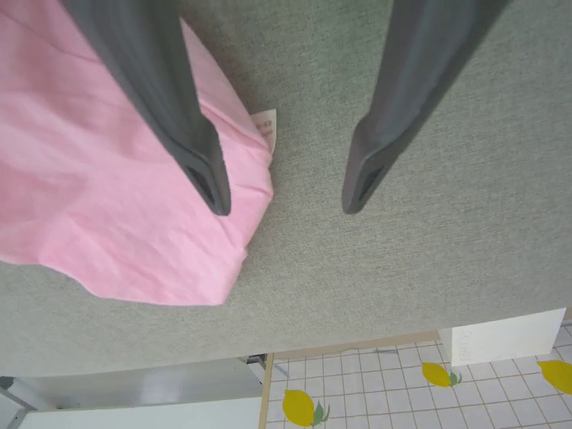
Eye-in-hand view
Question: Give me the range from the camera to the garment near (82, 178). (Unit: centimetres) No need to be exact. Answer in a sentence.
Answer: It's 16cm away.

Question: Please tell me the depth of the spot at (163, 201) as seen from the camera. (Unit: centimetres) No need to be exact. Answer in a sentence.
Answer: It's about 17cm away.

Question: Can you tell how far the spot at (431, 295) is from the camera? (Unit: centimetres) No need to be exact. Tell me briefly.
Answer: 23cm from the camera.

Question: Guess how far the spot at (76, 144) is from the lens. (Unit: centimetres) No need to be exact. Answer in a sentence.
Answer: The camera is 14cm from the spot at (76, 144).

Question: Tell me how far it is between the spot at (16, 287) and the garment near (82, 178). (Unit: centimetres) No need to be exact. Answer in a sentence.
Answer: They're about 19cm apart.

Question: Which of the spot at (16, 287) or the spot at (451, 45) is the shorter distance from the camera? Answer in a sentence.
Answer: The closer one is the spot at (451, 45).

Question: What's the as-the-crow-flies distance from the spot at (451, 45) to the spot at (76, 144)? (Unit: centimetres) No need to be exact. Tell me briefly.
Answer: Somewhere around 16cm.

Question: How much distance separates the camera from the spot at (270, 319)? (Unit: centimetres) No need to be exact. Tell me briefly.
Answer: Looks like 26cm.

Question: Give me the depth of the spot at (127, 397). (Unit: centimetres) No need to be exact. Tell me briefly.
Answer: 112cm or so.

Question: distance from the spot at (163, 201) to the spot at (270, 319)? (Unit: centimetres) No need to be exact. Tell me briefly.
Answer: Estimated: 15cm.

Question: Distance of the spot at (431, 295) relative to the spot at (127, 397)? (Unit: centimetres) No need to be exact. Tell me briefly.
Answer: Looks like 133cm.

